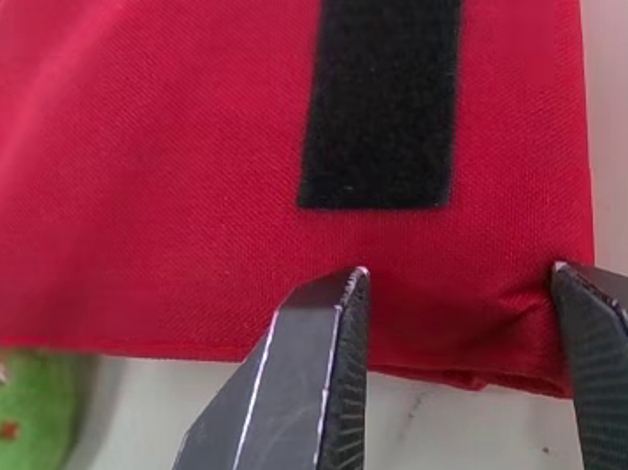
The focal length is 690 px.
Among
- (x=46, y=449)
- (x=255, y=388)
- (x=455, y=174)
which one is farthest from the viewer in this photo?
(x=46, y=449)

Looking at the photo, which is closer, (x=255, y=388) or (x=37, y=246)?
(x=255, y=388)

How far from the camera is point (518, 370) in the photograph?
0.316 ft

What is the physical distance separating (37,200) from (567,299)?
98 millimetres

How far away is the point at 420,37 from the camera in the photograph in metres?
0.11

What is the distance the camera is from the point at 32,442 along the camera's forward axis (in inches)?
6.96

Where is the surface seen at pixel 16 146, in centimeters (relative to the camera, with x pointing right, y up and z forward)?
(-5.8, 1.7, 14.1)

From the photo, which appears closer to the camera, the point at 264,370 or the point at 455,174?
the point at 264,370

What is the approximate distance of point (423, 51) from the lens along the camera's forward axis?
0.11 meters

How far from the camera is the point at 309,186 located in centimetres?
11.0

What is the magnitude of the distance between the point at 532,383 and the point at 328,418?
0.06 m

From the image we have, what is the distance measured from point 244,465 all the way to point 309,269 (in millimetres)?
50

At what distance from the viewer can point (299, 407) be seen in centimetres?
6.4

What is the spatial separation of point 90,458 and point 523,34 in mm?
150

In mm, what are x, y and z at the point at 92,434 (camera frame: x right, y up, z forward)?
(-59, -53, 186)

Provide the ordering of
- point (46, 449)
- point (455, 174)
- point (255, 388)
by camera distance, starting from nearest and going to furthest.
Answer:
point (255, 388) < point (455, 174) < point (46, 449)

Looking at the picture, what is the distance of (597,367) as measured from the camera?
0.07 m

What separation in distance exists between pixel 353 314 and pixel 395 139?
0.03m

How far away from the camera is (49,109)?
137 millimetres

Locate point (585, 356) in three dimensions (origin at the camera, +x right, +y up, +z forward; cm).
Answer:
(3.3, -1.5, 7.9)

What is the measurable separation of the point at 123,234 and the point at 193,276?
17 mm

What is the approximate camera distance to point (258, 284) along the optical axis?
0.364 ft

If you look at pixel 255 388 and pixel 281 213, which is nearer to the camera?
pixel 255 388
